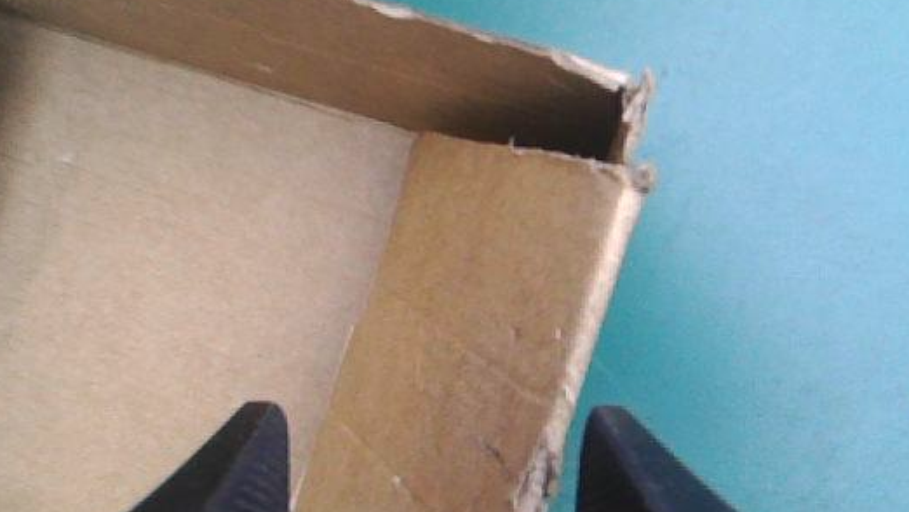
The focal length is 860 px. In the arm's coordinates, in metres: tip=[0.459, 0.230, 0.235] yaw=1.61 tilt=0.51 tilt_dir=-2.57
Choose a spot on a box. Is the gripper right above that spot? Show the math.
Box: pixel (228, 185)
Going straight down, the gripper lands at: (485, 429)
Gap right in the image ≈ -0.103 m
Gap up in the image ≈ 0.059 m
Image right, in the arm's axes = (cos(yaw), sin(yaw)) = (cos(1.61), sin(1.61)) = (-0.039, 0.999)
Image up, in the arm's axes = (-sin(yaw), cos(yaw)) = (-0.999, -0.039)
Move = gap right · image right + gap up · image up = -0.103 · (-0.039, 0.999) + 0.059 · (-0.999, -0.039) = (-0.055, -0.105) m
Goal = tip + move = (0.459, 0.230) + (-0.055, -0.105) = (0.404, 0.125) m
Distance to move = √((-0.055)² + (-0.105)²) = 0.119 m
Lined up (within 0.02 m)? 0.119 ≥ 0.02, so no
